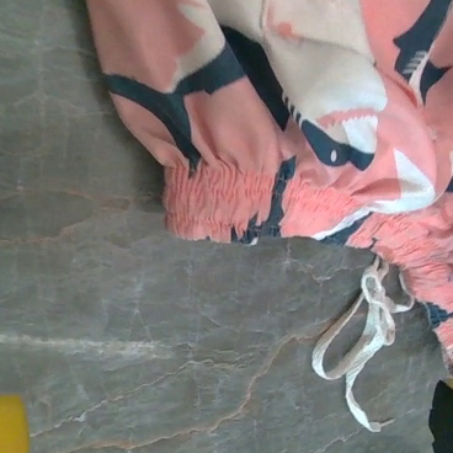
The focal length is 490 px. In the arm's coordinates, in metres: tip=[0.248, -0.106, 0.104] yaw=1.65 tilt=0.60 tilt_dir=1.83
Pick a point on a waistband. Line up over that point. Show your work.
Waistband: at (239, 195)
Going straight down, the gripper lands at: (77, 252)
Offset right in the image ≈ 0.050 m
Offset up in the image ≈ 0.018 m
Image right, in the arm's axes = (cos(yaw), sin(yaw)) = (cos(1.65), sin(1.65)) = (-0.079, 0.997)
Image up, in the arm's axes = (-sin(yaw), cos(yaw)) = (-0.997, -0.079)
Move = offset right × image right + offset up × image up = 0.050 × (-0.079, 0.997) + 0.018 × (-0.997, -0.079) = (-0.022, 0.048) m
New position = tip + move = (0.248, -0.106) + (-0.022, 0.048) = (0.226, -0.058) m
Distance to move = √((-0.022)² + 0.048²) = 0.053 m
Lined up already (within 0.02 m)? 0.053 ≥ 0.02, so no
